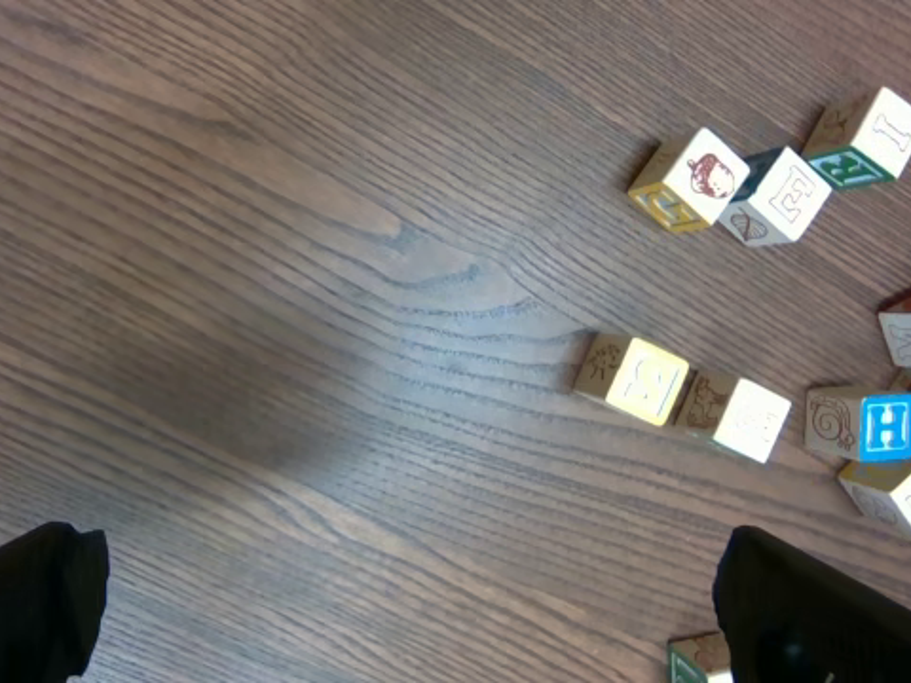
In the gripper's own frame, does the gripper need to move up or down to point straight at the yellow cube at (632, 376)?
Down.
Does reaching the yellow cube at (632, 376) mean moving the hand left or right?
Right.
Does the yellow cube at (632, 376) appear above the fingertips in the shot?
Yes.
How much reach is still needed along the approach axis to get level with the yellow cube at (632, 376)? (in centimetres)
16 cm.
